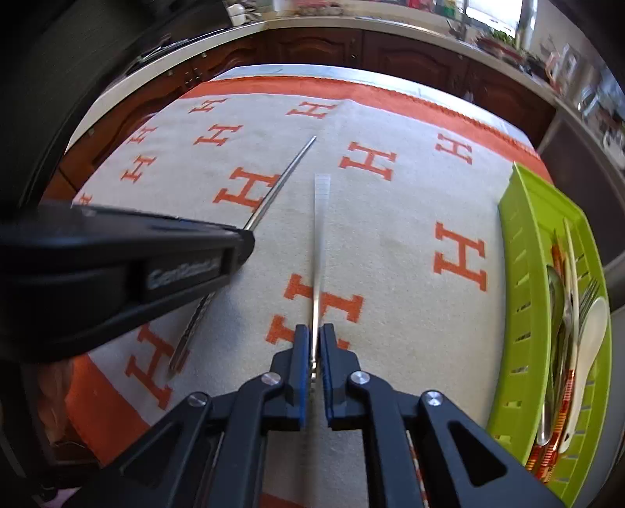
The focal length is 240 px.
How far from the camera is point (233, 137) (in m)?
0.22

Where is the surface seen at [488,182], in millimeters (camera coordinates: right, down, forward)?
(182, -91, 188)

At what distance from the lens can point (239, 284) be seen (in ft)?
0.47

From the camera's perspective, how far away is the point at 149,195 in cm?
19.0

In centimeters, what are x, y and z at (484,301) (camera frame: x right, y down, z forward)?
(11.8, 2.2, 13.3)

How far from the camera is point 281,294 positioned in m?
0.14

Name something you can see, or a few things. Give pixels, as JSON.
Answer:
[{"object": "fork", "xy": [588, 297]}, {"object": "green tray", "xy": [520, 274]}]

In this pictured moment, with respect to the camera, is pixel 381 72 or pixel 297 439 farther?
pixel 381 72

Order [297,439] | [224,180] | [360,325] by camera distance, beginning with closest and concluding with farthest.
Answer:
[297,439] < [360,325] < [224,180]

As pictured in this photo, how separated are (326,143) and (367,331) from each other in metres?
0.17

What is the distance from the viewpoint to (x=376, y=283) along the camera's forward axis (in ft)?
0.47

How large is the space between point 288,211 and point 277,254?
36mm

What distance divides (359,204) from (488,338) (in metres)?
0.13

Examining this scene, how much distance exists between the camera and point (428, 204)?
6.73 inches

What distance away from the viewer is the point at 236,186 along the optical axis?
0.18 meters

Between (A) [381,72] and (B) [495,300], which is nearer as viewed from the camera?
(B) [495,300]

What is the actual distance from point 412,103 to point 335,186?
228 millimetres

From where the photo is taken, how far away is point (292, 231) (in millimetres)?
161
